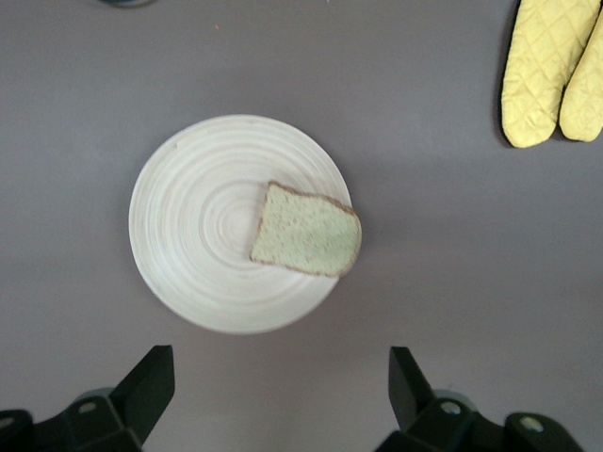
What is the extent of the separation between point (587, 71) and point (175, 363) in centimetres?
75.7

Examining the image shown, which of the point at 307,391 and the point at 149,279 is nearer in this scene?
the point at 149,279

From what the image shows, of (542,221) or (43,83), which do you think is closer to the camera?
(43,83)

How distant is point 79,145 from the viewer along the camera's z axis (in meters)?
0.482

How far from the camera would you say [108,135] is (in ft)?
1.594

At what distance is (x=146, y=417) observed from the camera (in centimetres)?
12.6

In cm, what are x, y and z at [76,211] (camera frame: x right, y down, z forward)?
(-31.2, -2.6, 49.7)

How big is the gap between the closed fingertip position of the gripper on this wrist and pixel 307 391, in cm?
48.0

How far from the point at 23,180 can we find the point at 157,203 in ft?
0.591

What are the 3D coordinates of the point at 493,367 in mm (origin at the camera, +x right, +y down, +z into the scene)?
(334, 244, 641)

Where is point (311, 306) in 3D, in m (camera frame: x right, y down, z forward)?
(0.010, 0.113, 0.543)

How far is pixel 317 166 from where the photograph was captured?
0.499m

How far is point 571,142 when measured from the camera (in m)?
0.586

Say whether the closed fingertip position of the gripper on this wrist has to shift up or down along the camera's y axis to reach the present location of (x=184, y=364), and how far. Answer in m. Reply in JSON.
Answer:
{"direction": "down", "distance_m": 0.146}

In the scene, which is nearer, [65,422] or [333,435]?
[65,422]

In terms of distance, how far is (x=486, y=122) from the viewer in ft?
1.833

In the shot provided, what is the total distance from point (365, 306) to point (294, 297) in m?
0.123

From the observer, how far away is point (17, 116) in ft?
1.524

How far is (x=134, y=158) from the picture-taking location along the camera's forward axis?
19.58 inches

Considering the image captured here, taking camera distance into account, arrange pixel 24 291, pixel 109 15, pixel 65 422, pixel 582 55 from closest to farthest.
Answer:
pixel 65 422 → pixel 109 15 → pixel 24 291 → pixel 582 55

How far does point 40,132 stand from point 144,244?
0.197 meters

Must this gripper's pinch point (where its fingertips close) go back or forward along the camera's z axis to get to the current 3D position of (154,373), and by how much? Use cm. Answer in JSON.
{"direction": "back", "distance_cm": 3.3}

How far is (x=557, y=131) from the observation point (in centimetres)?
57.8

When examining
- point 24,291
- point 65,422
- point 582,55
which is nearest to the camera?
point 65,422

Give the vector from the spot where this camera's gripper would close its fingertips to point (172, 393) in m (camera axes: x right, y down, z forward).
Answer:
(-0.043, 0.004, -0.017)

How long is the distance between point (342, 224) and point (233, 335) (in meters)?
0.246

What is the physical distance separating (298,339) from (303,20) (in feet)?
1.538
